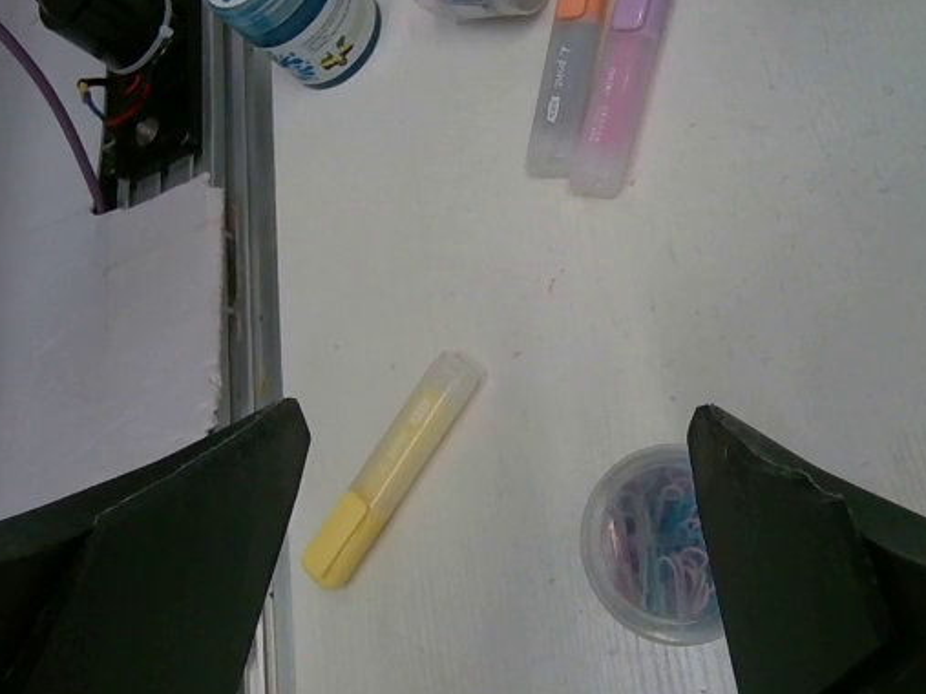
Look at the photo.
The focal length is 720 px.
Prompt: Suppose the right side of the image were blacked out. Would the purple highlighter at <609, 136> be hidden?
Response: yes

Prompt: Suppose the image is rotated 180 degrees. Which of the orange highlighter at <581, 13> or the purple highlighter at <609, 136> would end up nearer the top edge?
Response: the purple highlighter

